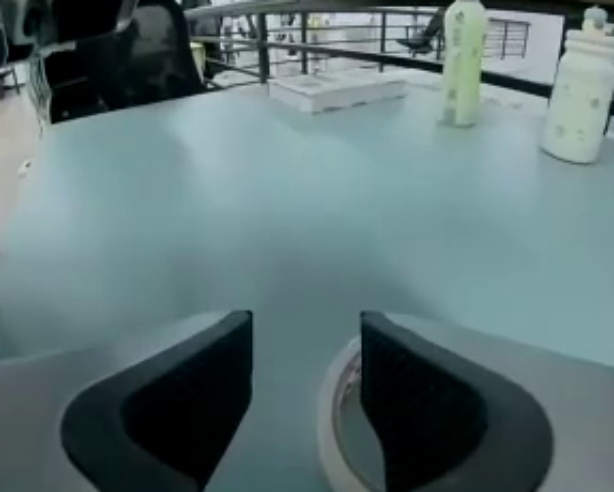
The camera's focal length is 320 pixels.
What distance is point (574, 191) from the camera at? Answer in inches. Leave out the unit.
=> 11.9
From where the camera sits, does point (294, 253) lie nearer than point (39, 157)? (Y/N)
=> Y
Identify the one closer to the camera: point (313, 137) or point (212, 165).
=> point (212, 165)
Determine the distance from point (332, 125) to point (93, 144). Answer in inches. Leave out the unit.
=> 15.5
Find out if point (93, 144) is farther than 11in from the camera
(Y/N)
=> Y
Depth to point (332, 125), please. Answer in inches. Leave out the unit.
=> 18.8
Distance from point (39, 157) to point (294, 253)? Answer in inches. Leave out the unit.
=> 18.1
